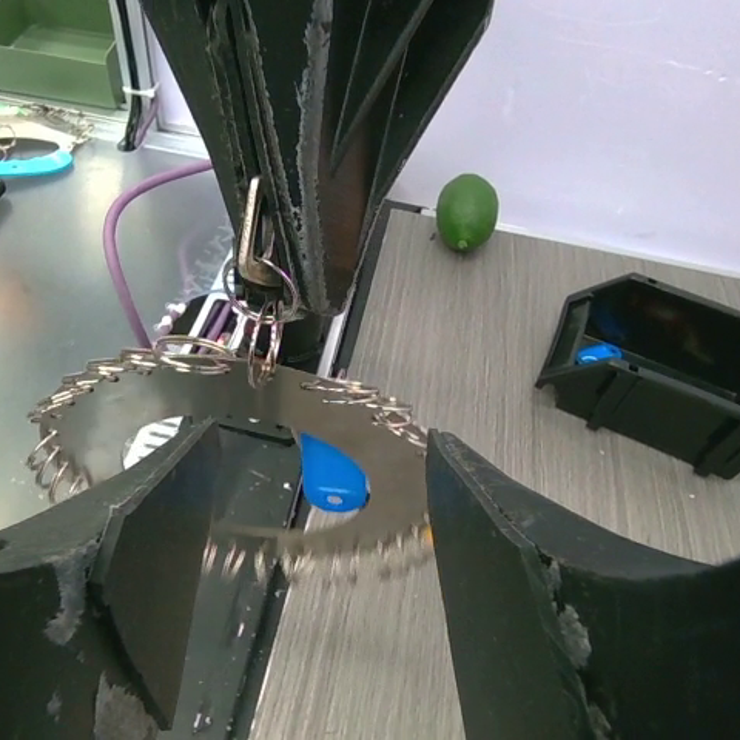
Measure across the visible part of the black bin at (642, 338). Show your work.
True size ≈ 13.2 cm
Edges: (658, 449), (711, 302)
Size in the image = √((711 - 658)² + (449 - 302)²) = 156 px
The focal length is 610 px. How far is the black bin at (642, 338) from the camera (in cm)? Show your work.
Distance = focal length × true size / size in the image = 610 × 13.2 / 156 = 51.6 cm
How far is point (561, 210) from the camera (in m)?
0.710
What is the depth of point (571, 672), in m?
0.063
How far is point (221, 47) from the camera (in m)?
0.104
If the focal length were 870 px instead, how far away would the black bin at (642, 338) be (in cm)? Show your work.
Distance = focal length × true size / size in the image = 870 × 13.2 / 156 = 73.6 cm
